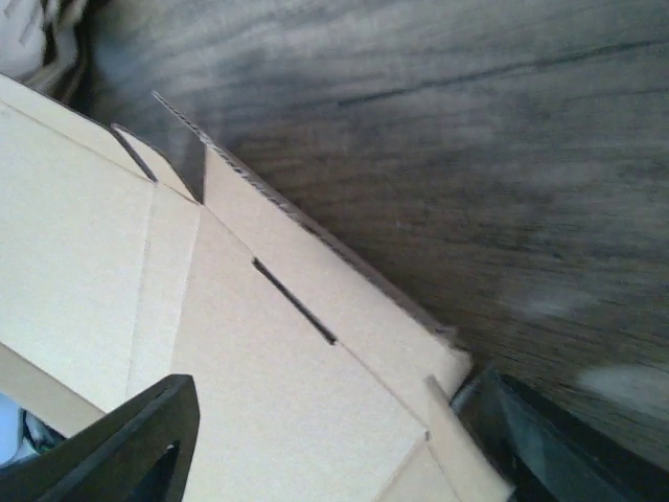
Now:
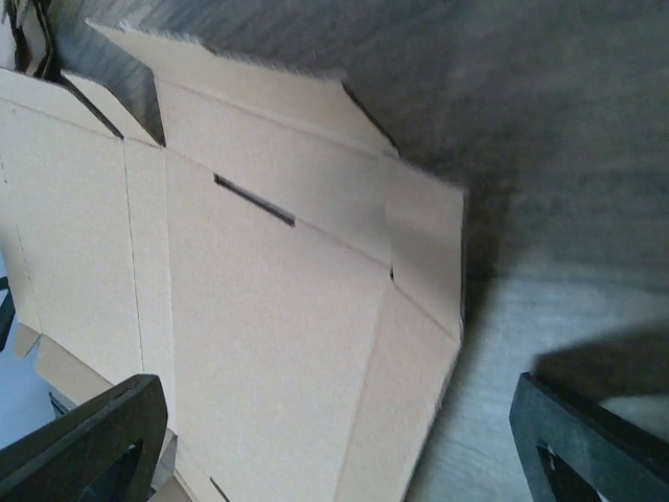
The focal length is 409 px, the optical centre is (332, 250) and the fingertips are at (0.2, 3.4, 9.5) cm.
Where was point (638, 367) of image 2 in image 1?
out of view
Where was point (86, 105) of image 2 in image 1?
[119, 141]
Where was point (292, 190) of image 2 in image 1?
[340, 317]
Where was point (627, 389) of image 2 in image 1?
out of view
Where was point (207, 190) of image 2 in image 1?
[242, 267]
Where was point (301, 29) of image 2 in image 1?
[388, 196]
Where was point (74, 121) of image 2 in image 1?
[96, 150]
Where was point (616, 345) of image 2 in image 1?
out of view
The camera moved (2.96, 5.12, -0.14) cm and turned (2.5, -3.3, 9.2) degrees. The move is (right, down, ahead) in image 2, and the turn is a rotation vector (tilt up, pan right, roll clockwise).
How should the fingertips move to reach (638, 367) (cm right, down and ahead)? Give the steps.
Match in image 1: out of view, so can't triangulate
Depth by eye: about 8.0 cm
Right of the camera = (x - centre x) * depth / focal length = (638 - 332) * 8.0 / 409 = 6.0 cm
Down from the camera = (y - centre y) * depth / focal length = (367 - 250) * 8.0 / 409 = 2.3 cm
Offset = (right, down, depth) - fingertips = (6.0, 2.3, 8.0) - (0.2, 3.4, 9.5) = (5.8, -1.1, -1.5) cm
Is that point where the fingertips would close? no
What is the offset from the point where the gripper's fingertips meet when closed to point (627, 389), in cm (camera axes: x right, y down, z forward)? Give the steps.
Match in image 1: out of view, so can't triangulate
Depth by eye: about 8.2 cm
Right of the camera = (x - centre x) * depth / focal length = (627 - 332) * 8.2 / 409 = 5.9 cm
Down from the camera = (y - centre y) * depth / focal length = (389 - 250) * 8.2 / 409 = 2.8 cm
Offset = (right, down, depth) - fingertips = (5.9, 2.8, 8.2) - (0.2, 3.4, 9.5) = (5.7, -0.6, -1.3) cm
Is that point where the fingertips would close? no
